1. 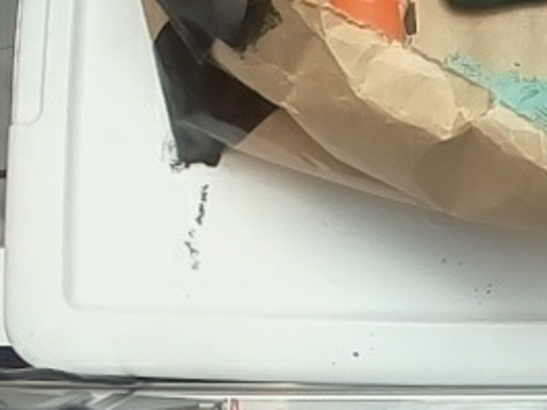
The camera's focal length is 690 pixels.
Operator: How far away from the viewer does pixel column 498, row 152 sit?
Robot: around 7.0 inches
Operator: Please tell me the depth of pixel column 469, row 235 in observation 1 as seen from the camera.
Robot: around 11.2 inches
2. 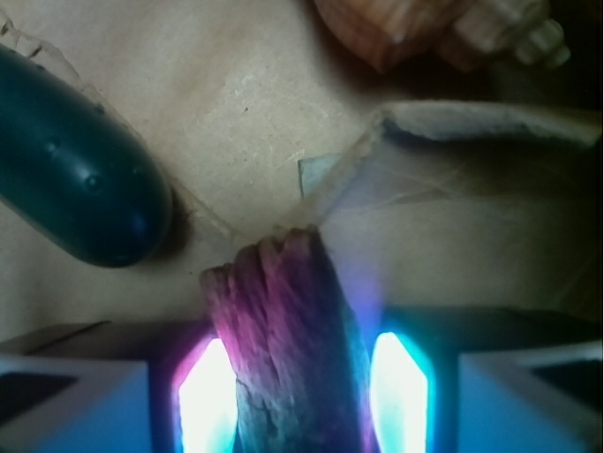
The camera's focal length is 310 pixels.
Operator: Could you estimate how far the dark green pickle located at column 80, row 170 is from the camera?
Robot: around 1.6 inches
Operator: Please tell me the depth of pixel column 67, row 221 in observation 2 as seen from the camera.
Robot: around 1.6 inches
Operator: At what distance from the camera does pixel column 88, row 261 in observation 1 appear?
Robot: around 12.2 inches
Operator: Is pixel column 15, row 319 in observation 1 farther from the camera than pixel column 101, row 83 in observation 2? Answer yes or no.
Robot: yes
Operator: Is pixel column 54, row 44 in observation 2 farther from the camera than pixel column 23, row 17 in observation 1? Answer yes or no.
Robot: no
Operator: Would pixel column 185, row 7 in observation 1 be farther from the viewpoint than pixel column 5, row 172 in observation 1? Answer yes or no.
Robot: no
